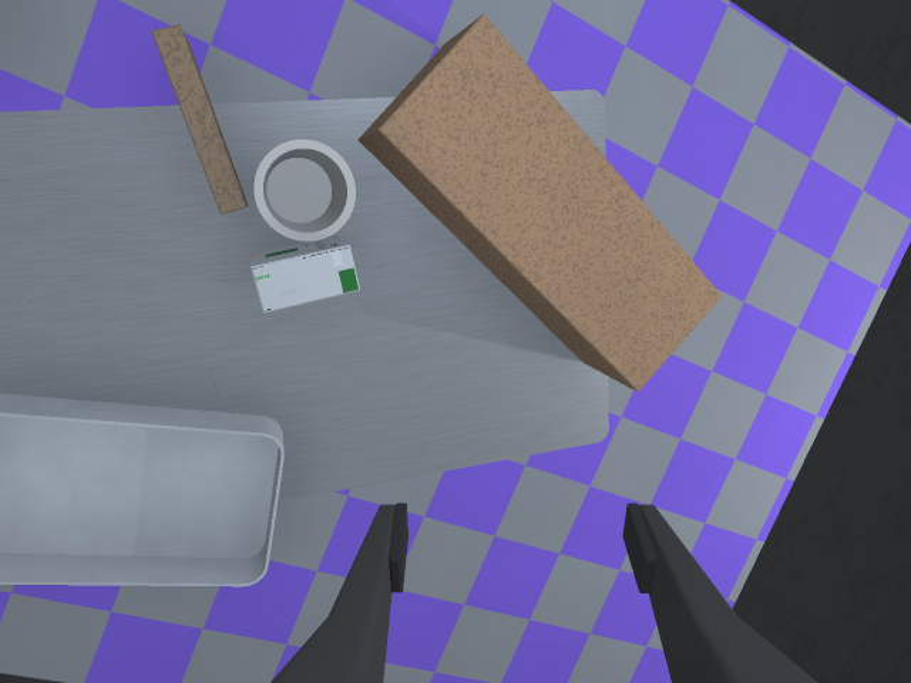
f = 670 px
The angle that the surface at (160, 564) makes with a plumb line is 1 deg.
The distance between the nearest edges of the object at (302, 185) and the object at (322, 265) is 5 mm.
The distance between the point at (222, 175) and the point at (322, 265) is 70 mm.
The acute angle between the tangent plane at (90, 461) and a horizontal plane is 0 deg.
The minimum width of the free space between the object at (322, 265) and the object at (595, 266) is 53 mm.
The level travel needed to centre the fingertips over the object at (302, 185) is 62 mm.
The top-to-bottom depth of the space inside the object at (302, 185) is 58 mm.
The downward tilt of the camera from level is 69 deg.
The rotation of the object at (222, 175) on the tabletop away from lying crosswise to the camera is 74 deg.
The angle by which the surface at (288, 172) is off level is 0 deg.
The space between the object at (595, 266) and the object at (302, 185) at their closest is 21 mm.
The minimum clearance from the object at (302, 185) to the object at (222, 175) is 5 mm.
